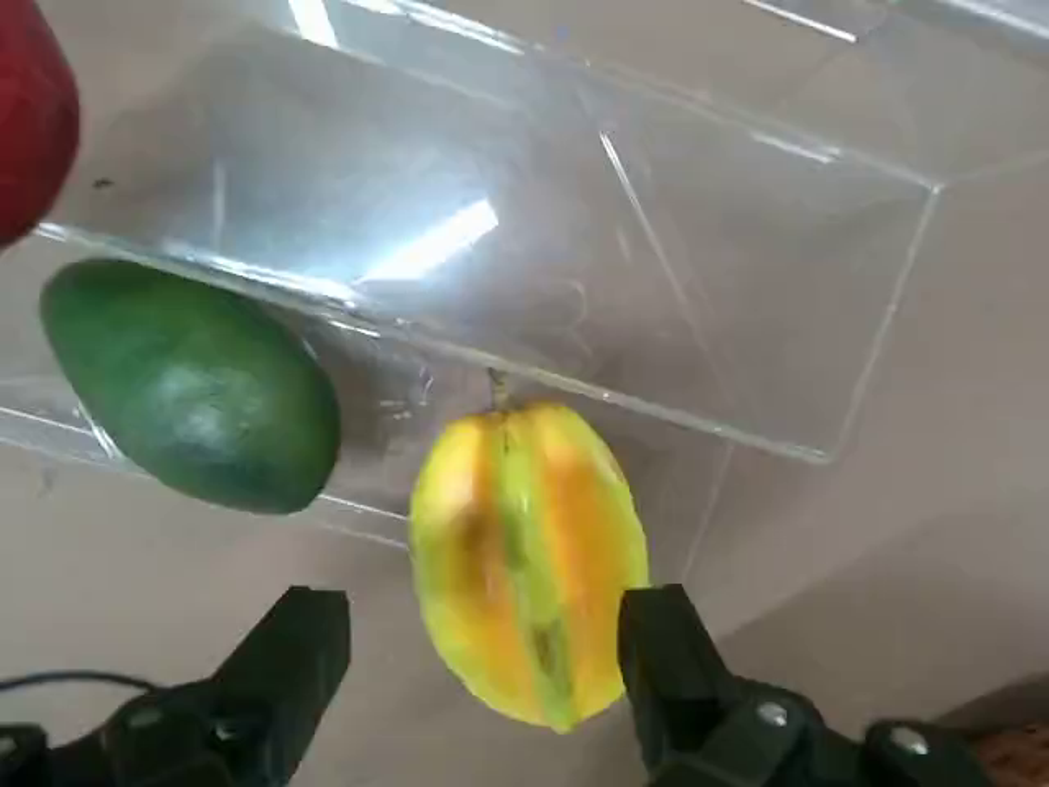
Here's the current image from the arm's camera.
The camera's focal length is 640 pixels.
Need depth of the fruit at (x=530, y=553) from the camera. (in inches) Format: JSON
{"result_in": 6.8}
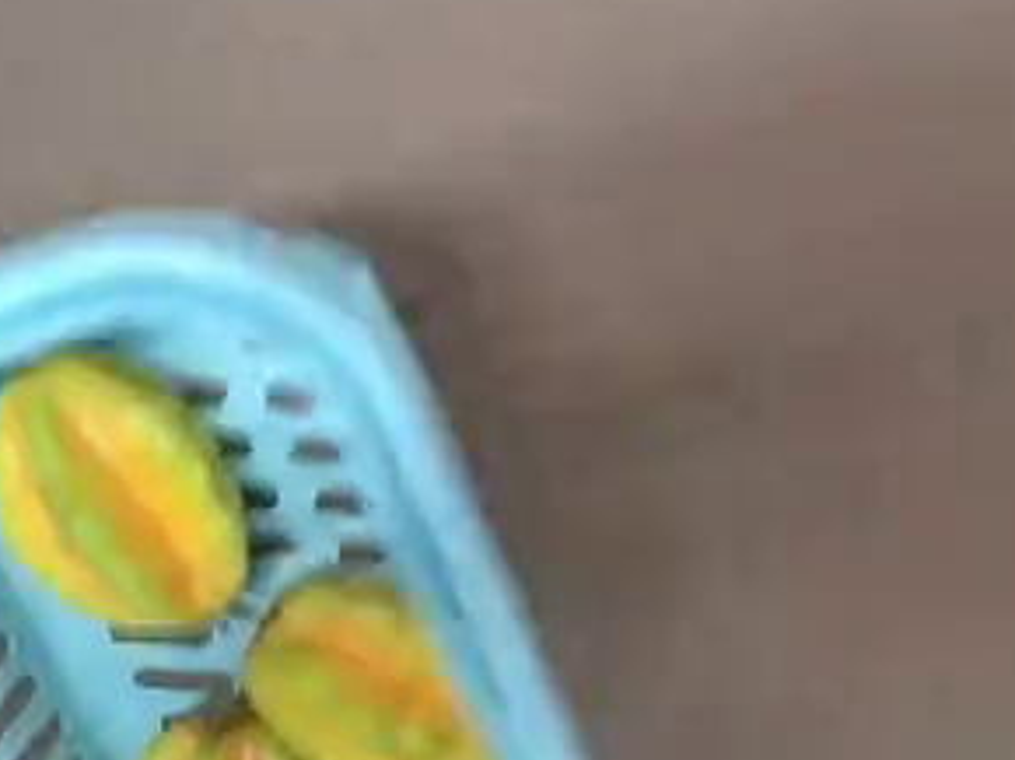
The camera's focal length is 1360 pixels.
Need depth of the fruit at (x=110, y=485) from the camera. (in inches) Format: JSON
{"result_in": 16.8}
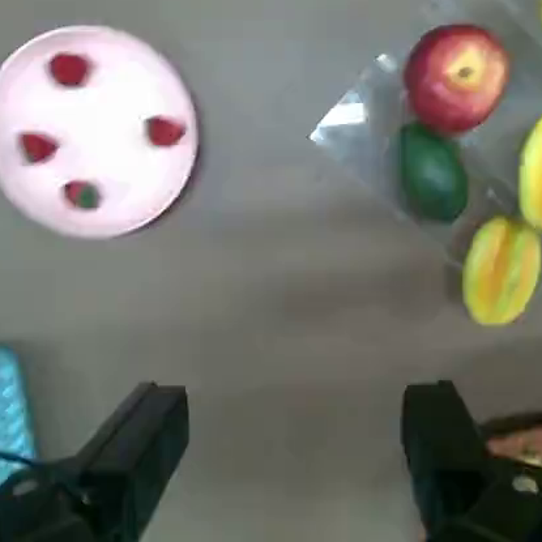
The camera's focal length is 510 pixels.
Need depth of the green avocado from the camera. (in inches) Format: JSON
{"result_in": 17.6}
